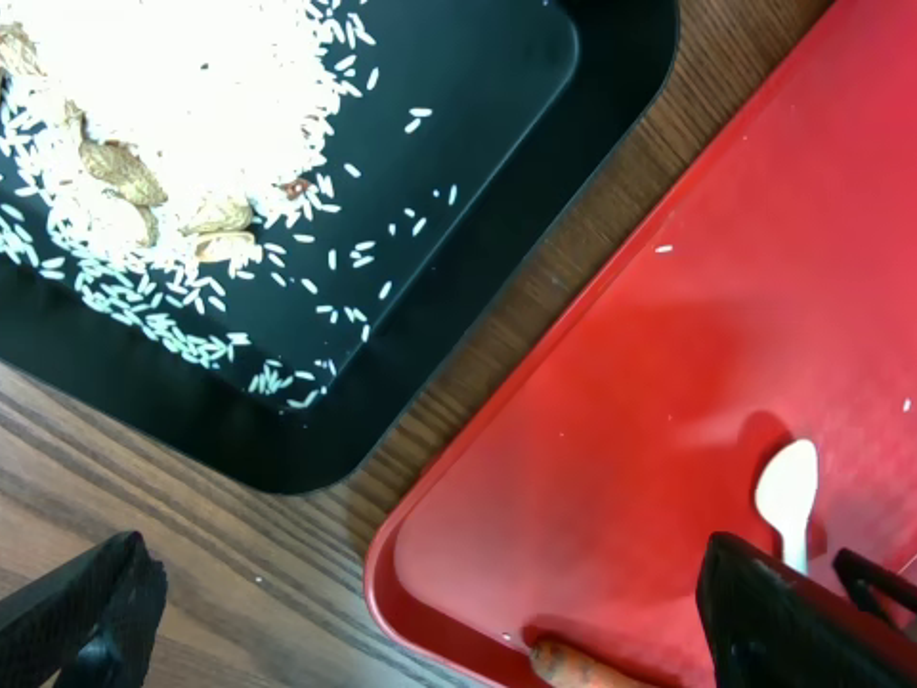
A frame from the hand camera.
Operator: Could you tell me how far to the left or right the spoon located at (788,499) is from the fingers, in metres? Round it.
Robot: Right: 0.17 metres.
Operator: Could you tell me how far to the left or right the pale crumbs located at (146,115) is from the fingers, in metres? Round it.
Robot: Left: 0.08 metres.
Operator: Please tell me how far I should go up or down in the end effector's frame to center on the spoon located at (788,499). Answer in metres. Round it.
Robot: Down: 0.13 metres.
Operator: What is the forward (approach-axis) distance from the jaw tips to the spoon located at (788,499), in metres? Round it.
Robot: 0.16 metres.
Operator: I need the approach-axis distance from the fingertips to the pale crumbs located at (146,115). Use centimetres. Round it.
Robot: 11 centimetres.
